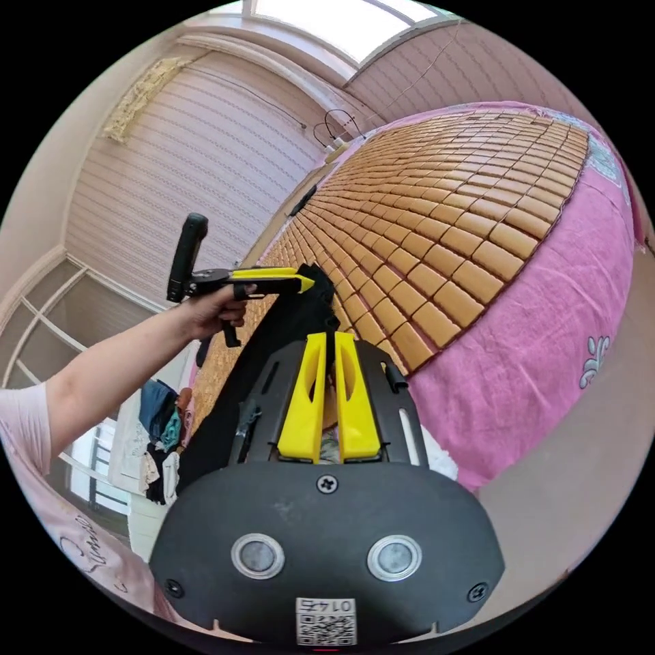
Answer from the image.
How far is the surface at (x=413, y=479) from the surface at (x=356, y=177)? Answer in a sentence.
Measured in 3D, the distance from the surface at (x=413, y=479) to the surface at (x=356, y=177) is 60.9 centimeters.

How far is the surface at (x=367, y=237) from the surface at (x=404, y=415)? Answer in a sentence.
Measured in 3D, the distance from the surface at (x=367, y=237) to the surface at (x=404, y=415) is 25.8 centimeters.

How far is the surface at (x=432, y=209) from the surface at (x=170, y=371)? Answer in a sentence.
Measured in 3D, the distance from the surface at (x=432, y=209) to the surface at (x=170, y=371) is 208.0 centimeters.

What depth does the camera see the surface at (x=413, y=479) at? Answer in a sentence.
From the lens, the surface at (x=413, y=479) is about 4.3 centimeters away.

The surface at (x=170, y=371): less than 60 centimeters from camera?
No

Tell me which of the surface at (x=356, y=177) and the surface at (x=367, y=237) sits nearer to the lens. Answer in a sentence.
Depth-wise, of the surface at (x=356, y=177) and the surface at (x=367, y=237), the nearer is the surface at (x=367, y=237).

